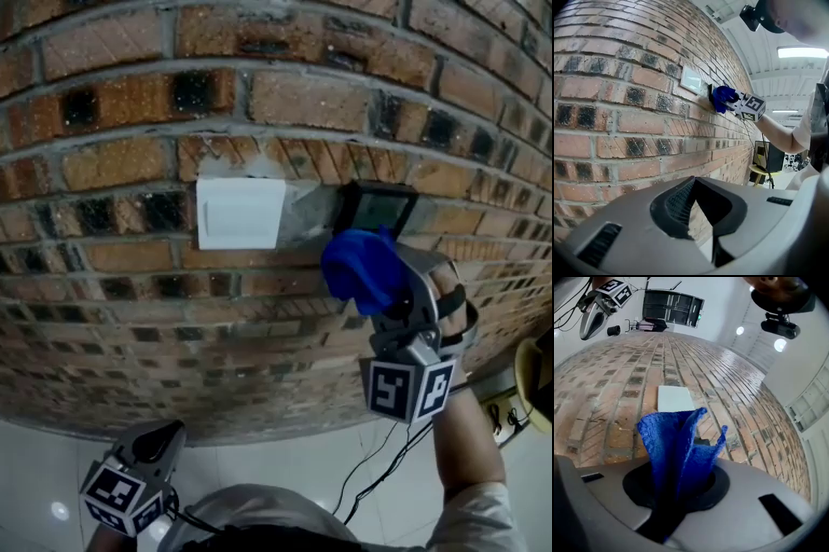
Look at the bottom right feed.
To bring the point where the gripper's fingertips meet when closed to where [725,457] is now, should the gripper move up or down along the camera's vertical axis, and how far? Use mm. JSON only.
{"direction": "down", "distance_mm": 42}

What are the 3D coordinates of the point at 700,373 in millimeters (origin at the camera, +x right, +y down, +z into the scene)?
(47, -191, 355)

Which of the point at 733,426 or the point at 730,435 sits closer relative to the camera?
the point at 730,435

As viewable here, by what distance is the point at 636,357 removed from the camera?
1.017 ft

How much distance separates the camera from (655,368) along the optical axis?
28.1 centimetres

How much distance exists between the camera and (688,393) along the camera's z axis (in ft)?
0.74

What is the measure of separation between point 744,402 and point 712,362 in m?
0.39

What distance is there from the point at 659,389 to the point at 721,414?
18.8 centimetres

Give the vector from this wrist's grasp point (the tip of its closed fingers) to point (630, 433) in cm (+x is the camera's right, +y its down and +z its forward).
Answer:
(-9.4, -1.3, 2.1)

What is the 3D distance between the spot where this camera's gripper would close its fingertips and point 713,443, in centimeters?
9.6

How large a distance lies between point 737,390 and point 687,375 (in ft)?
0.81

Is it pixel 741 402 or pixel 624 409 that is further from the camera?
pixel 741 402

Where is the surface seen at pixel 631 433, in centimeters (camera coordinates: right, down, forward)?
(-11.4, 3.6, 12.7)

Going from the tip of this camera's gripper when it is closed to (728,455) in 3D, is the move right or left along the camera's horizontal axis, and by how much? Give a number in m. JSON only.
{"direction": "right", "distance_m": 0.104}

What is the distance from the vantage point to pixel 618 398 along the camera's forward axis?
0.16m

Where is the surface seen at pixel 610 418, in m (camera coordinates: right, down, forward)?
(-0.174, 0.009, 0.124)

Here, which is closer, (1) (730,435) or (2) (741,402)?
(1) (730,435)

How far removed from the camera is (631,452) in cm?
11.0

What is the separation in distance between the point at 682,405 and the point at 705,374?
255 mm

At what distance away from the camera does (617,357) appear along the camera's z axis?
277 mm

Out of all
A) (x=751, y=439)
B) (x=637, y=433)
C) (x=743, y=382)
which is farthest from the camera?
(x=743, y=382)

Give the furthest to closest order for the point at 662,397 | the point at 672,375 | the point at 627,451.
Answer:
the point at 672,375
the point at 662,397
the point at 627,451

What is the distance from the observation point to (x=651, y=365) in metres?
0.29

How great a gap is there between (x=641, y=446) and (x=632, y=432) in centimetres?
3.5

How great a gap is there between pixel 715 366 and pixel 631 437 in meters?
0.59

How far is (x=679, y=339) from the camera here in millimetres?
1029

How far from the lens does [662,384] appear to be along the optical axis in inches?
9.19
